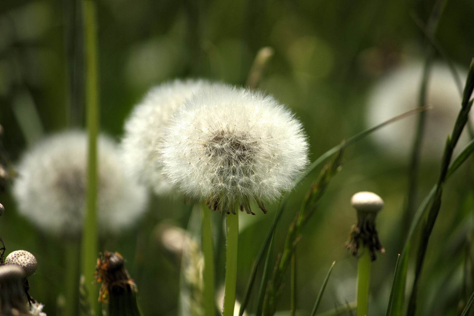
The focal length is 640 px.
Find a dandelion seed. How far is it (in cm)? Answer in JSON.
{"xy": [233, 148], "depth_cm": 19.5}
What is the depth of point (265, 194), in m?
0.193
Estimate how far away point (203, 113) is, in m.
0.195
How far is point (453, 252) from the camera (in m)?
0.270
